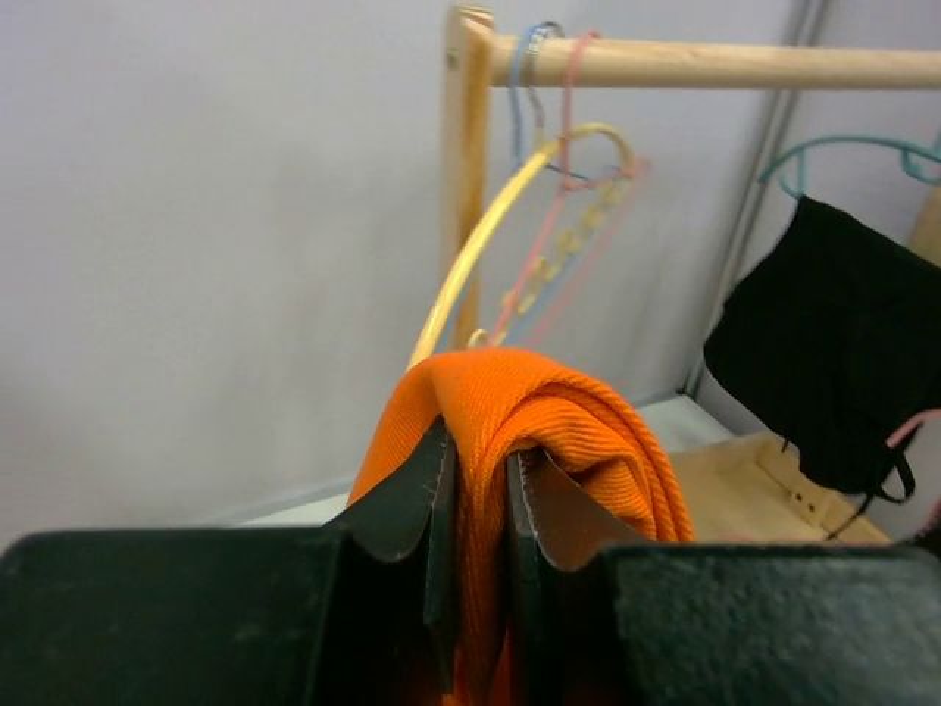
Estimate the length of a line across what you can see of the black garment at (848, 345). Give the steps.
Actual size ≈ 22.1 cm
Edge pixels: (792, 442), (905, 250)
Size in pixels = √((905 − 792)² + (442 − 250)²) = 223 px
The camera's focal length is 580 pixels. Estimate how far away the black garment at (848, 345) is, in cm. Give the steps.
Depth = focal length × actual size / size in pixels = 580 × 22.1 / 223 = 57.5 cm
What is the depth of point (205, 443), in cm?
67.6
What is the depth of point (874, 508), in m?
0.801
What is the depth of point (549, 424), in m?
0.112
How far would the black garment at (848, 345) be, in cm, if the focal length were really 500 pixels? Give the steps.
Depth = focal length × actual size / size in pixels = 500 × 22.1 / 223 = 49.6 cm
